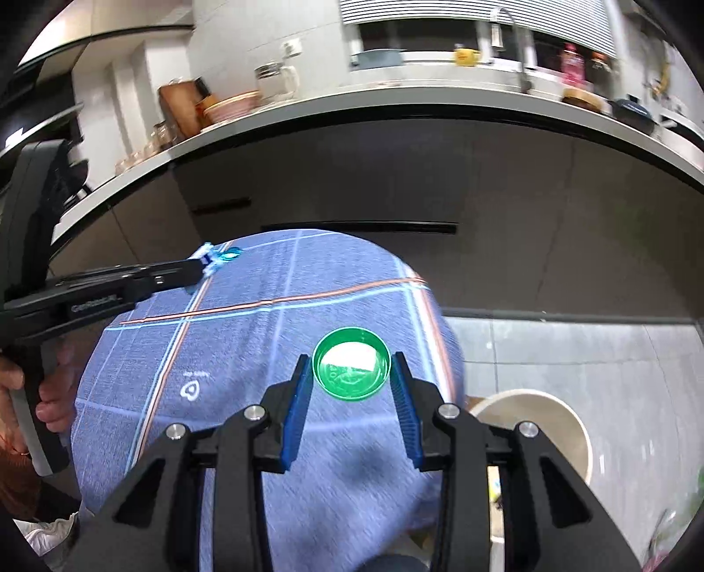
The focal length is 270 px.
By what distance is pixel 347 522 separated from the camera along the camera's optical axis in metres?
0.137

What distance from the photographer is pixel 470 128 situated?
0.541m

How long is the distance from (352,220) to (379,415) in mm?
702

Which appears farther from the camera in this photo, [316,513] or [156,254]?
[156,254]

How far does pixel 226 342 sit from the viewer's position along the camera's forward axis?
290 mm

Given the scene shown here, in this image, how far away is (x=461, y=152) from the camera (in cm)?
59.4

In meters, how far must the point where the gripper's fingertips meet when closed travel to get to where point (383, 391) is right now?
0.102

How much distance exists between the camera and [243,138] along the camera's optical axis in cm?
70.2

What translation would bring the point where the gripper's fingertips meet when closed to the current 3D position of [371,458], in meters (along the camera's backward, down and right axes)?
(-0.045, 0.087, 0.012)

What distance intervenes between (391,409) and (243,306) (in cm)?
23.2

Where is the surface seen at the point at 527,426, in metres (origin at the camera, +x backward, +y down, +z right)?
(-0.060, 0.039, 0.051)

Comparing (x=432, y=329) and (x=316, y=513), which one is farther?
(x=432, y=329)

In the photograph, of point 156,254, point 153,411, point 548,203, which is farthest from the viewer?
point 156,254

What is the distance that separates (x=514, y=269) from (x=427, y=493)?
2.670 ft

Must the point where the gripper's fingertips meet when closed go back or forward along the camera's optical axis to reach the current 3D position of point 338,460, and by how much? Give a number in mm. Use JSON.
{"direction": "forward", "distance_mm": 48}

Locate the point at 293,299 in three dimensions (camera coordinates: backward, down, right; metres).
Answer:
(-0.330, 0.009, -0.074)

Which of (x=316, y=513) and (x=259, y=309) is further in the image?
(x=259, y=309)

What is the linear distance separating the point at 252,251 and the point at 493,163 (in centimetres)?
62.1

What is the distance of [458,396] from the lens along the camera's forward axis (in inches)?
8.53

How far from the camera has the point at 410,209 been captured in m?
0.748

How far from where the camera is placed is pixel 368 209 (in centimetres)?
78.3

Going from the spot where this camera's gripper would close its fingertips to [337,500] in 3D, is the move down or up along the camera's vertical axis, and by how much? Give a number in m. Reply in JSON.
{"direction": "down", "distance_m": 0.112}

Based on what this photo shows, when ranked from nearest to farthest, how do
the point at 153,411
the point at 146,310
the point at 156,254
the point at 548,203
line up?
the point at 153,411, the point at 146,310, the point at 548,203, the point at 156,254

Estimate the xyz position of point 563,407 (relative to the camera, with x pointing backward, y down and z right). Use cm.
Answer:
(-24.1, 14.5, 26.6)

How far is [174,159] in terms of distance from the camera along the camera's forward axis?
79.6 centimetres

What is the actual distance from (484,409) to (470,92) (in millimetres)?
665

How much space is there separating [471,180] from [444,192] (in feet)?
0.273
